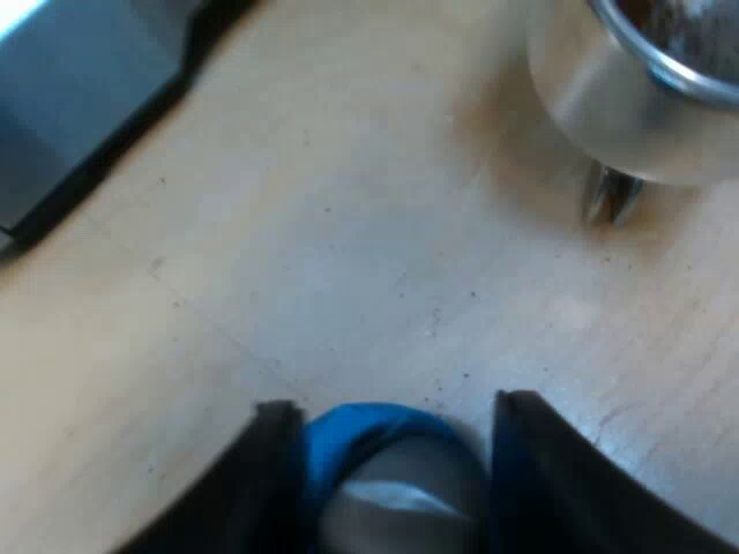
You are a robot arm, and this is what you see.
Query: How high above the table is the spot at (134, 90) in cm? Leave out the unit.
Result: 2.2
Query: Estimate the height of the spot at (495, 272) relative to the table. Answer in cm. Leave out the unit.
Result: 0.0
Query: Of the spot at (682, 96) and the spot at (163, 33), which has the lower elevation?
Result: spot at (163, 33)
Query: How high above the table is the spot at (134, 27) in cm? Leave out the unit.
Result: 3.3
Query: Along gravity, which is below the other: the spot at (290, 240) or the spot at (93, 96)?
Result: spot at (290, 240)
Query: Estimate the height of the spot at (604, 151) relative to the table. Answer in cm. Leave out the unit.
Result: 4.0
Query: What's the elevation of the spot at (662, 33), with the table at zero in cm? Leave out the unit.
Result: 4.6
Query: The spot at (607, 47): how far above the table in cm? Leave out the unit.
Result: 6.0
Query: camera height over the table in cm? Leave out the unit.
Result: 16.4
